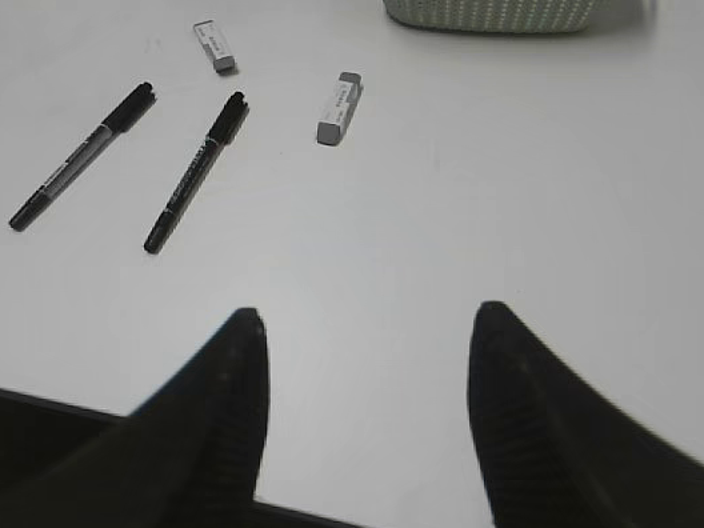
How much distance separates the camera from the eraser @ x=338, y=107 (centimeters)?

Approximately 45.5 cm.

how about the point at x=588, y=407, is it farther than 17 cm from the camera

no

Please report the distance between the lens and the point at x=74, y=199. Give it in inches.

Roughly 17.0 in.

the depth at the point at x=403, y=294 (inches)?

The depth is 15.2 in.

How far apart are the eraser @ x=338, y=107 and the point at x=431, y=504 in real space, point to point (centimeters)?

They're about 26.5 cm apart.

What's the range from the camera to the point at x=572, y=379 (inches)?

It's roughly 3.6 in from the lens.

